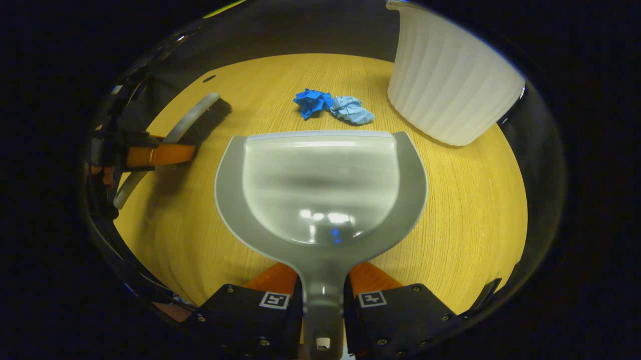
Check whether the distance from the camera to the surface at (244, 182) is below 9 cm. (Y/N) N
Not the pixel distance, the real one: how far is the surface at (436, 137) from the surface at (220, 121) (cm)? Approximately 32.4 cm
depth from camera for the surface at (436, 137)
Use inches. Approximately 6.7 in
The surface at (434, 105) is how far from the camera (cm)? Approximately 13.3 cm
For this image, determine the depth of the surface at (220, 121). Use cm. Approximately 20.0 cm
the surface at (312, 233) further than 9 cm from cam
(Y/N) Y
